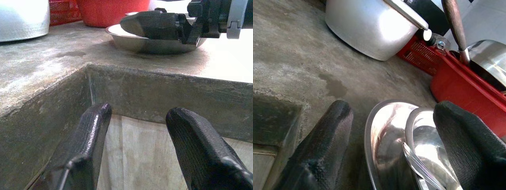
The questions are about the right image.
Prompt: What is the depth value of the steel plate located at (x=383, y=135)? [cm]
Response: It's roughly 14.4 cm from the lens.

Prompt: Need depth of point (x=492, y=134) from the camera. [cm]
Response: About 6.5 cm.

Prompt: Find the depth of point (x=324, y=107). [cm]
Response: 16.1 cm or so.

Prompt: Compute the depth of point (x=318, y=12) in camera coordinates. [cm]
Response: That's 37.9 cm.

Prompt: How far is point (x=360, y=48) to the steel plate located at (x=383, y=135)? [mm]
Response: ~222 mm

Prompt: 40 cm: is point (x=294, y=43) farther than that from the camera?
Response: nope

